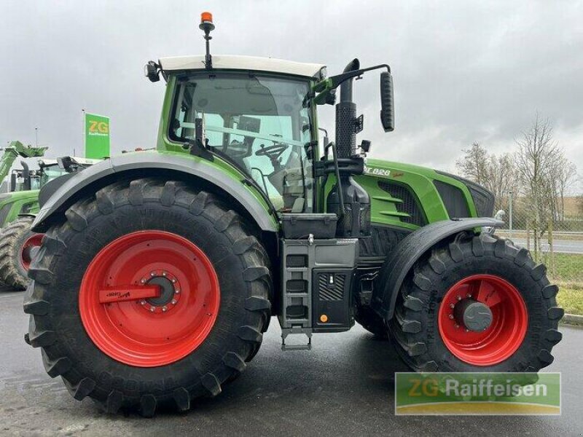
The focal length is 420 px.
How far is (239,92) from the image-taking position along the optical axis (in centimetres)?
332

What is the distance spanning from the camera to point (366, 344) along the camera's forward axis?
4.45m

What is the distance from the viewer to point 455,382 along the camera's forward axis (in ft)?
10.1

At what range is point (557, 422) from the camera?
2.79 meters

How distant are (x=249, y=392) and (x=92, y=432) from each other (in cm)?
109

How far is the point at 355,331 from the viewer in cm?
490

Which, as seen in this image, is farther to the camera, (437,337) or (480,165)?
(480,165)

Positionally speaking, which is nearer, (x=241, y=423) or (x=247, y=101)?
(x=241, y=423)

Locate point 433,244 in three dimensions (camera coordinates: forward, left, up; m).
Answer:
(3.13, -1.06, -0.19)

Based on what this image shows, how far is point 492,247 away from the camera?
3143 millimetres

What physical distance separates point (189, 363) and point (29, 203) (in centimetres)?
754

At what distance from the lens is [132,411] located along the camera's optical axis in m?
2.81

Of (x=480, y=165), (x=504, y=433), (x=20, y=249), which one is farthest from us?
(x=480, y=165)

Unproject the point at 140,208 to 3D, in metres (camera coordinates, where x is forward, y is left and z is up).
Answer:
(2.78, 1.00, 0.06)

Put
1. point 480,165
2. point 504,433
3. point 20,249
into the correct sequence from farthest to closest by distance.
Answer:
point 480,165
point 20,249
point 504,433

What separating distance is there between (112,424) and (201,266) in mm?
1131

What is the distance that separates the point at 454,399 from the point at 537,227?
18.6 ft

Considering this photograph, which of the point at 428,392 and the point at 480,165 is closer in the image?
the point at 428,392

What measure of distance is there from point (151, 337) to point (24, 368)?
1606mm

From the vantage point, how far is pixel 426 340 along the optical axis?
303 cm

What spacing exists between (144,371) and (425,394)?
2028 millimetres

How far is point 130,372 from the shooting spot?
8.96 ft

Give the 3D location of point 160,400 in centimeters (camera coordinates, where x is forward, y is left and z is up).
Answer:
(274, 85, -119)
